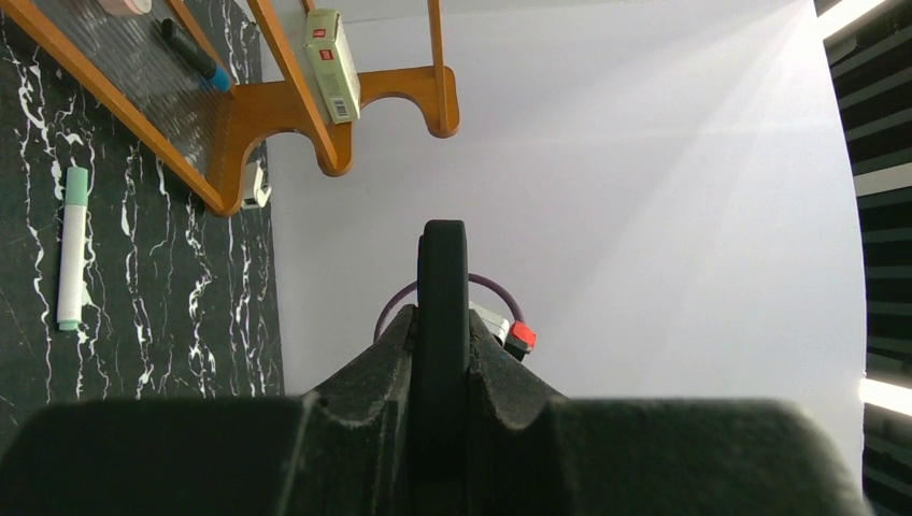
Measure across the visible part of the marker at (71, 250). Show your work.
Physical size ≈ 12.2 cm
Edge pixels: (68, 330), (76, 166)
Size in pixels = sqrt((76 - 68)^2 + (330 - 166)^2) = 164 px
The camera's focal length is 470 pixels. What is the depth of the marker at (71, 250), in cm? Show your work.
Distance = focal length * physical size / size in pixels = 470 * 12.2 / 164 = 35.0 cm
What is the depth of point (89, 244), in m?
0.363
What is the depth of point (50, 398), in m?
0.314
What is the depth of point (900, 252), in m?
1.905
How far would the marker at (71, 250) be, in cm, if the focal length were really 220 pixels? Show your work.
Distance = focal length * physical size / size in pixels = 220 * 12.2 / 164 = 16.4 cm
